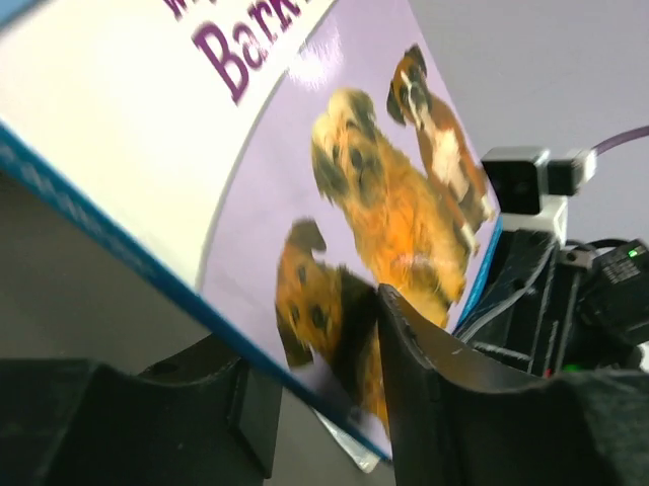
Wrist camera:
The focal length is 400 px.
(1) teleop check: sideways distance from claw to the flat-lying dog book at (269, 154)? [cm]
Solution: 1.7 to the left
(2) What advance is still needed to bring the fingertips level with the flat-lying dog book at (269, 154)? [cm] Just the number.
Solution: 0.6
